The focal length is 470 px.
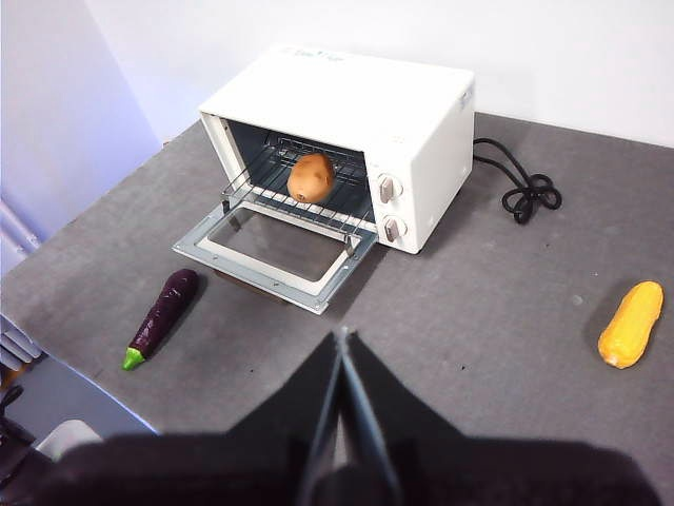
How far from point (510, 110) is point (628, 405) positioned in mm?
581

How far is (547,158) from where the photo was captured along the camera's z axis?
830 mm

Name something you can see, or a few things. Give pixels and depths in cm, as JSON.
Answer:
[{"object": "purple eggplant", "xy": [163, 313], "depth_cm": 69.0}, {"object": "table", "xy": [474, 317], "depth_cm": 64.2}, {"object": "oven", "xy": [359, 90], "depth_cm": 67.8}, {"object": "potato", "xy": [310, 177], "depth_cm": 67.6}, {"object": "open door", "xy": [274, 253], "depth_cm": 78.1}]

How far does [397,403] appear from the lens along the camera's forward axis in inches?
3.56

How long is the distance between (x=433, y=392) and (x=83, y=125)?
146.1cm

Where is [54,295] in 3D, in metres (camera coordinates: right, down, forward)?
(-0.481, 0.073, 0.788)

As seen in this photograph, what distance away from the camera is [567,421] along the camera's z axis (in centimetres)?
53.6

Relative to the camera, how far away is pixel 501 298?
65.5 cm

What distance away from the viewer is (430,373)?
1.968 ft

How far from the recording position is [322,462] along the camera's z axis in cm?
9.3

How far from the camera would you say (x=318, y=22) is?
979mm

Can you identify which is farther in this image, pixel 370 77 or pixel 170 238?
pixel 170 238

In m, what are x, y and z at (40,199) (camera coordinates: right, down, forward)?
(-0.962, -0.163, 1.506)

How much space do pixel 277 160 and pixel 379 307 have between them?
0.347 m

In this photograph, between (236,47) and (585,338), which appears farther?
(236,47)

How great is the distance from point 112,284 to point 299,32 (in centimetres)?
64.5

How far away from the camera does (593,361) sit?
1.895 ft

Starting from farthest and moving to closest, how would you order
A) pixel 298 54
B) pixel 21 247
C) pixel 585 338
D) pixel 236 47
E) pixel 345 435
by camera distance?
pixel 21 247 > pixel 236 47 > pixel 298 54 > pixel 585 338 > pixel 345 435
